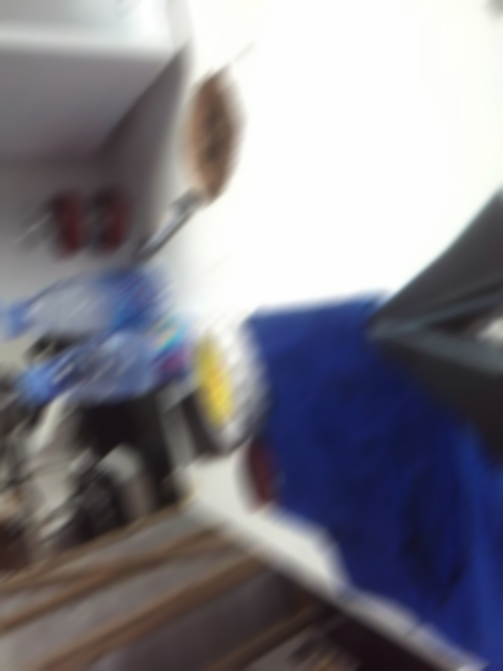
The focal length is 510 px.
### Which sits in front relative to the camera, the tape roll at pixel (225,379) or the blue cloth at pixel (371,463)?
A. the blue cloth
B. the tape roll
A

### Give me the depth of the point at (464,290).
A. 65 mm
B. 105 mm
A

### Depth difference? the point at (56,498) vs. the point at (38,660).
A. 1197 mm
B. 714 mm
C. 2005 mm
C

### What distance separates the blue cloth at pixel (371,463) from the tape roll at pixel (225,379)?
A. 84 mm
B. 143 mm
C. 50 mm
B

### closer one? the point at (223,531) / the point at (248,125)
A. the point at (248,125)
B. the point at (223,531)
A

